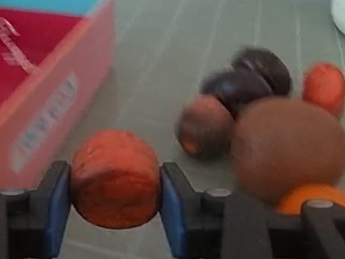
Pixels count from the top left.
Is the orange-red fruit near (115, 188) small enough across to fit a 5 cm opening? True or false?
true
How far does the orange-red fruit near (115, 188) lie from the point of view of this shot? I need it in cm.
11.0 cm
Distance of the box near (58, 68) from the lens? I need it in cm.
23.1 cm
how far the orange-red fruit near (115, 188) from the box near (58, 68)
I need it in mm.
128 mm
